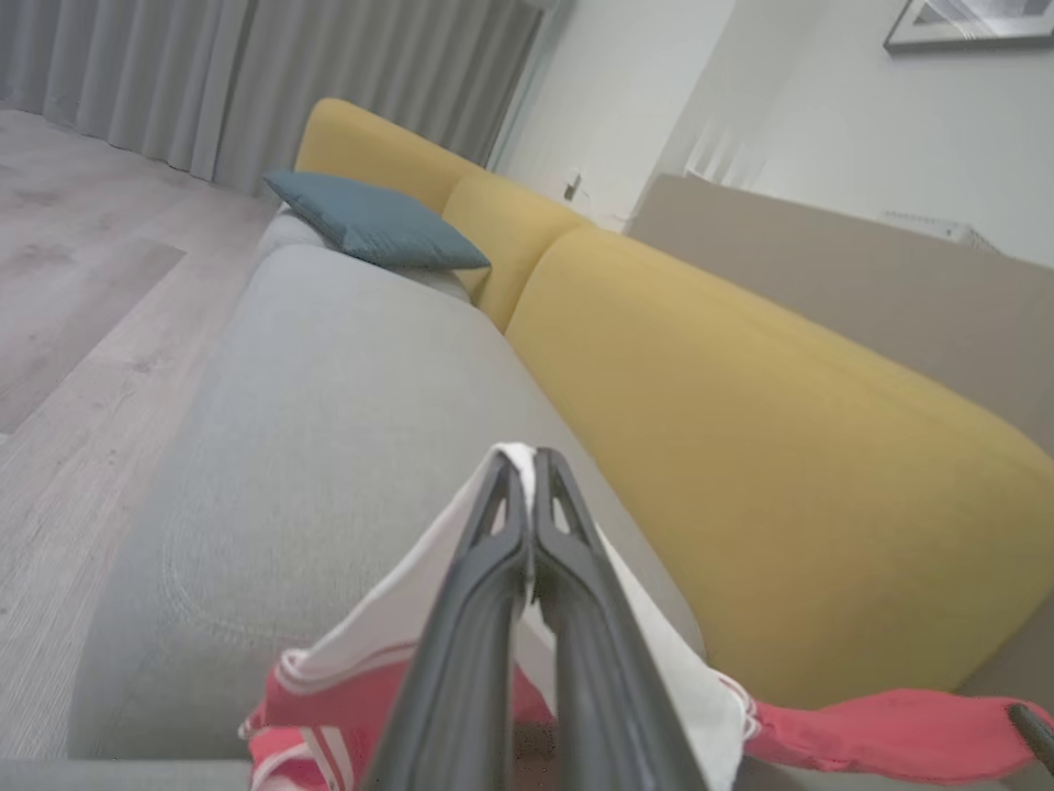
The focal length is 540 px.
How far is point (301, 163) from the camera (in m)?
2.349
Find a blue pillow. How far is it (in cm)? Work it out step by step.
Pixel: (372, 226)
Edge pixels: (273, 190), (488, 262)
Size in the image = √((488 − 273)² + (262 − 190)²) = 227 px
Real size ≈ 61.7 cm
Distance = focal length × real size ÷ size in the image = 540 × 61.7 ÷ 227 = 146.8 cm
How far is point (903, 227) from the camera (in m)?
0.909
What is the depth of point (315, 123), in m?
2.278
